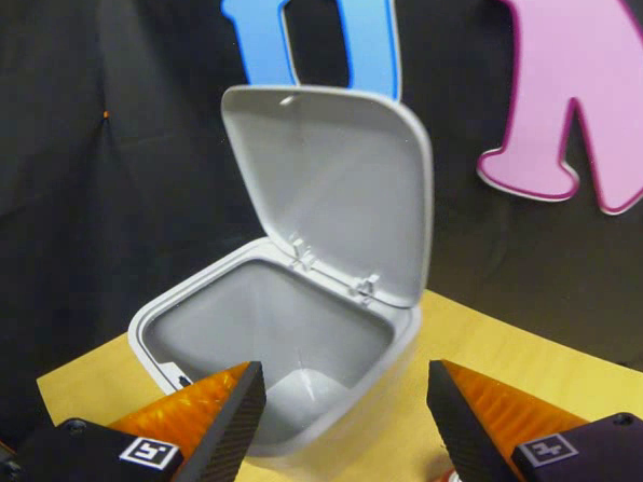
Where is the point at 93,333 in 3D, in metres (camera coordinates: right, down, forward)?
(-0.715, 0.340, 0.891)

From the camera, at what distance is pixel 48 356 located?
0.75m

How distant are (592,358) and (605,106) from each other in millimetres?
479

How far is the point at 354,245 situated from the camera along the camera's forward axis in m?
0.28

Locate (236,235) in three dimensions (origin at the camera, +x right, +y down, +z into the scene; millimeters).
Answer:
(-215, -14, 866)

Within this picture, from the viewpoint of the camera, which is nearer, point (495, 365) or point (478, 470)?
point (478, 470)

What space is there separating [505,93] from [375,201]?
23.4 cm

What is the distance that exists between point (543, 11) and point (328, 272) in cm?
36.6

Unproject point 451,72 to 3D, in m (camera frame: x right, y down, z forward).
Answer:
(0.147, -0.215, 0.333)

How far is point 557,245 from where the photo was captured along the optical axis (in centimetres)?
37.3

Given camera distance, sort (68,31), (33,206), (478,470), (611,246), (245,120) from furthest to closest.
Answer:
(33,206) → (68,31) → (611,246) → (245,120) → (478,470)

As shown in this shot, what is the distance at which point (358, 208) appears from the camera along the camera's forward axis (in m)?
0.24

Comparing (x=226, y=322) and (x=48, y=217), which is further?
(x=48, y=217)

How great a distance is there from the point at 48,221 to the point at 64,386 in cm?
50.9

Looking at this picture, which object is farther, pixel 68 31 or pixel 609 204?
pixel 68 31

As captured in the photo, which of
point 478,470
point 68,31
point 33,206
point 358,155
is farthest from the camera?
point 33,206

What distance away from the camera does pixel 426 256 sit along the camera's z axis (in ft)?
0.73

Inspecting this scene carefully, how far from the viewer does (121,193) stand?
81.9 centimetres

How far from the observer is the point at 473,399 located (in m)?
0.10

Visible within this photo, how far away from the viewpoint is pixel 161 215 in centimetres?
86.8

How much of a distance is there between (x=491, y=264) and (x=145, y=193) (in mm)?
845

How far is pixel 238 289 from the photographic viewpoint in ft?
1.19

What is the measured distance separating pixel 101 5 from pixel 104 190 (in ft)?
1.72
